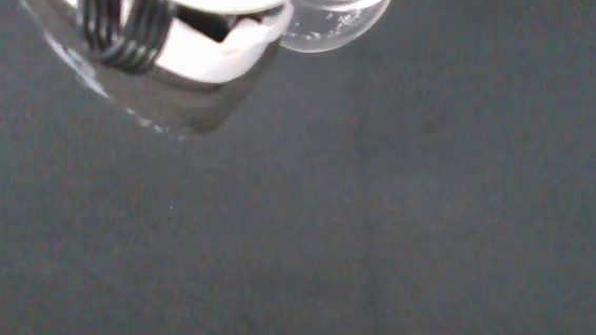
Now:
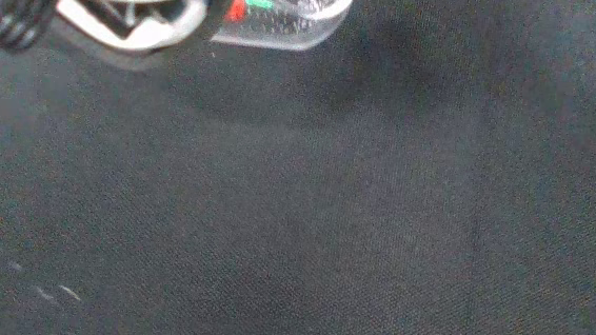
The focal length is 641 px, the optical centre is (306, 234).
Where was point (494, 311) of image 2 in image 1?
out of view
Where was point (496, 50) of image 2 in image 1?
[368, 171]
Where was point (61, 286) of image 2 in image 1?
out of view
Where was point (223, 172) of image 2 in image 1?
[192, 287]
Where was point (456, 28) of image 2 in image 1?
[338, 161]
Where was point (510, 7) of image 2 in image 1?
[372, 140]
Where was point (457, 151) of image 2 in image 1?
[353, 245]
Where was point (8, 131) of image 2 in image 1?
[30, 284]
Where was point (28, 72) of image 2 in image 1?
[38, 239]
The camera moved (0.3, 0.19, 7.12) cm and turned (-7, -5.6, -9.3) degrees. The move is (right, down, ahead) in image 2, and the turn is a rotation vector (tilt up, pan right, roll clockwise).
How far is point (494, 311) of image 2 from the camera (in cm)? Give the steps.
Same point in image 1: out of view, so can't triangulate
Estimated depth ≈ 16.6 cm
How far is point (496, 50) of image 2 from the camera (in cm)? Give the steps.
Same point in image 1: (368, 171)
Lens distortion: small
With the camera's turn undone = (368, 171) rotated by (7, 5.6, 9.3) degrees = (450, 106)
Parallax in y = 106 − 50 = 56 px
Pixels from centre = 106 − 234 = -128 px
Depth = (focal length × move down − pixels from centre × move ahead) / parallax = (641 × 0.19 − (-128) × 7.12) / 56 = (121.79 − (-911.36)) / 56 = 1033.15 / 56 = 18.4 cm
